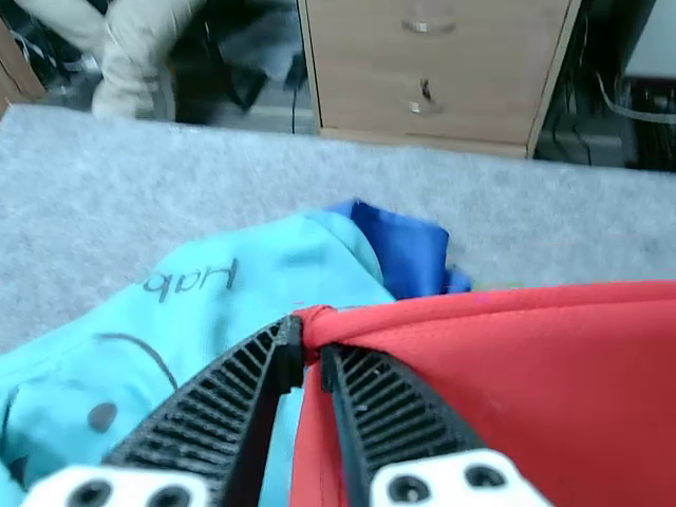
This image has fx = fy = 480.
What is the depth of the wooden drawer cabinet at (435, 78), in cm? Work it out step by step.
Actual size ≈ 44.8 cm
Edge pixels: (316, 78), (548, 78)
Size in the image = 548 - 316 = 232 px
Depth = focal length · actual size / size in the image = 480 · 44.8 / 232 = 92.7 cm
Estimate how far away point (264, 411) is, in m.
0.100
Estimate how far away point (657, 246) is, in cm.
31.1
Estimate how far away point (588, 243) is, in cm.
32.1
